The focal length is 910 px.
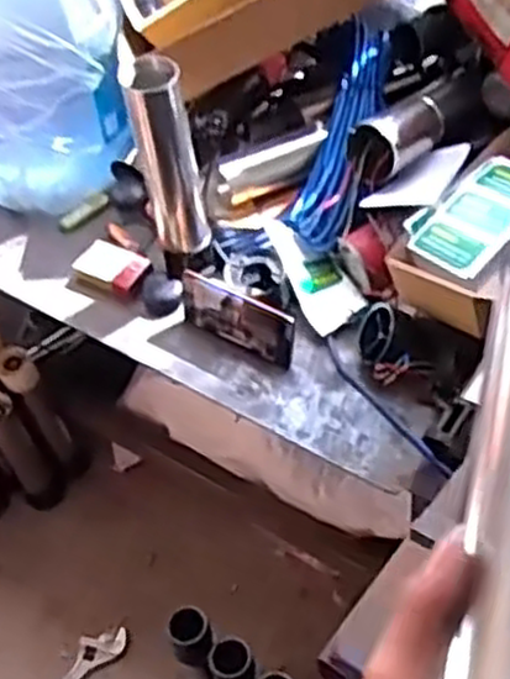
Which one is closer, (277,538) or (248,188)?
(248,188)

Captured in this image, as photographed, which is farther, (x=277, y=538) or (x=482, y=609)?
(x=277, y=538)

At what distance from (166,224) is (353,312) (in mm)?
270

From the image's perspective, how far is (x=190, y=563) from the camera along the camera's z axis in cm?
165.6

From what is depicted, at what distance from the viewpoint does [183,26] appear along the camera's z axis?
49.56 inches

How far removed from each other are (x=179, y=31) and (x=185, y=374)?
453 millimetres

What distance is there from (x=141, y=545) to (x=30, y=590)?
0.719 feet

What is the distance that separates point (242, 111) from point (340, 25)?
0.190 meters

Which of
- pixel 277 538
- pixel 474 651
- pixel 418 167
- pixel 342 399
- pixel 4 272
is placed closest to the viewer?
pixel 474 651

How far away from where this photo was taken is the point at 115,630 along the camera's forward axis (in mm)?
1593

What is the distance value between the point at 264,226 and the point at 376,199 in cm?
16.0

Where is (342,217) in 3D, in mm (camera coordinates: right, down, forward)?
(114, -154, 1190)

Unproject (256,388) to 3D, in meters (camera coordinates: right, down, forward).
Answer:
(0.002, 0.060, 1.121)

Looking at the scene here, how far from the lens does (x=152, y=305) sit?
1.215 meters

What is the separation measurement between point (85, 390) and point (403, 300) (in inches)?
35.61

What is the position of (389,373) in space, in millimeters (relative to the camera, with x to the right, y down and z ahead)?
(158, 40, 1065)

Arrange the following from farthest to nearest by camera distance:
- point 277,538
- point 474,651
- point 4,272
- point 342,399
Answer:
1. point 277,538
2. point 4,272
3. point 342,399
4. point 474,651

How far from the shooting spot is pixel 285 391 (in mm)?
1115

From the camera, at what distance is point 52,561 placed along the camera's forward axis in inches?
67.51

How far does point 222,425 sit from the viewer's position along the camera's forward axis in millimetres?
1571

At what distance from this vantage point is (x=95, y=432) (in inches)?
71.39

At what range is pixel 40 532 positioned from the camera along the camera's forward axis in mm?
1748

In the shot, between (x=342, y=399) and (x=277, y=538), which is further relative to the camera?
(x=277, y=538)
